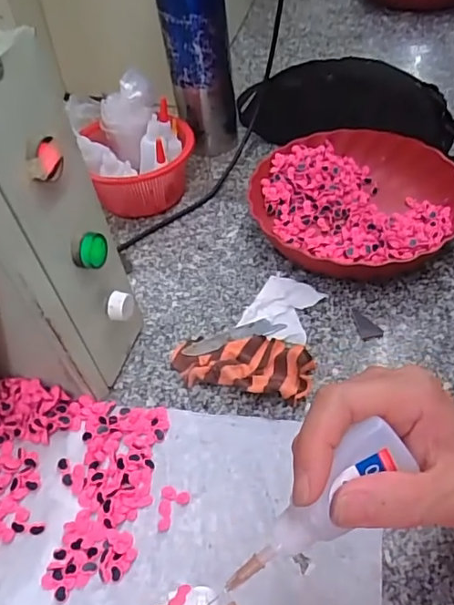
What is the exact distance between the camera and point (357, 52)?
96.9 centimetres

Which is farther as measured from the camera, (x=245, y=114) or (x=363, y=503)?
(x=245, y=114)

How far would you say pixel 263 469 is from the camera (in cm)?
43.1

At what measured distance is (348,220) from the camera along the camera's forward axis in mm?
618

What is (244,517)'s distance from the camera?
401 mm

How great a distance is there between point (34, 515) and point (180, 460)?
120 millimetres

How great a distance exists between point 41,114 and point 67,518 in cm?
30.1

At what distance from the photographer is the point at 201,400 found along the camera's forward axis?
1.593 ft

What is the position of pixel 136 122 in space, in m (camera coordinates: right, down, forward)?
(-0.108, -0.218, 0.672)

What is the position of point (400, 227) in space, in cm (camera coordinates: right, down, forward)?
(18.6, -8.0, 54.9)

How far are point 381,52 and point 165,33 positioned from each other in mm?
467

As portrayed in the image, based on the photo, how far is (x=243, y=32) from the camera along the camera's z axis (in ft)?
3.461

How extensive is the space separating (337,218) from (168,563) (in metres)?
0.426

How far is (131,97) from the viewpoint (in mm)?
661

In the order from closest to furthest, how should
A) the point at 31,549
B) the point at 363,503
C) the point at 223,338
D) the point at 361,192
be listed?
the point at 363,503, the point at 31,549, the point at 223,338, the point at 361,192

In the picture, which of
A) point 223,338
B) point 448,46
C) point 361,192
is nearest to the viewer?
point 223,338

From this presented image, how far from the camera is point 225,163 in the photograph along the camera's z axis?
0.755 m

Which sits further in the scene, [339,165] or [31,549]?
[339,165]

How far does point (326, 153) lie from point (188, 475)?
1.453ft

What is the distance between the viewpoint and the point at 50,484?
0.427 metres

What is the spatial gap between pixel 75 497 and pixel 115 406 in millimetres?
87

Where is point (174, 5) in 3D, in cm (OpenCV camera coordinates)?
(-5.7, -33.6, 63.5)
